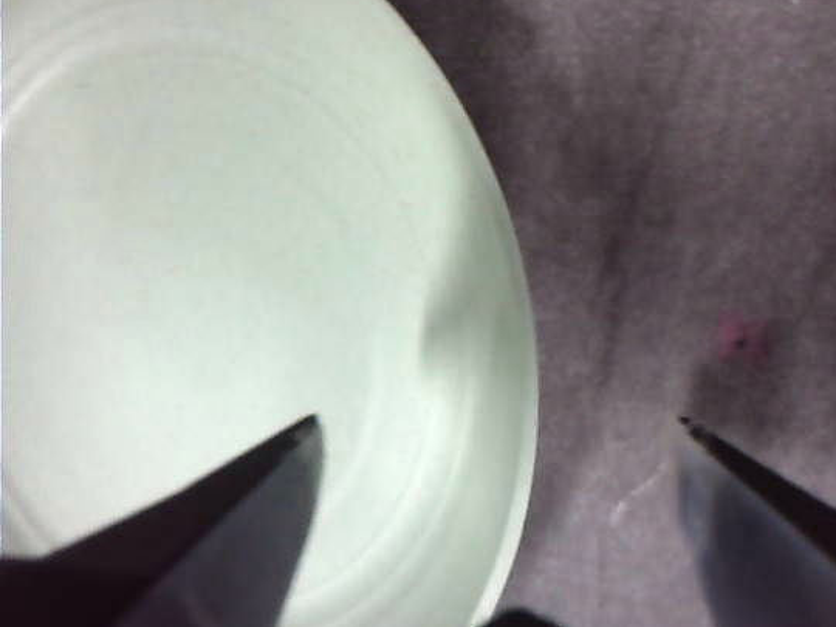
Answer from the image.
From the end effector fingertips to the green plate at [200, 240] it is 10.4 cm.
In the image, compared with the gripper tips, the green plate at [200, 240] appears higher.
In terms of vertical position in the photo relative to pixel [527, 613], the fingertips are further up.
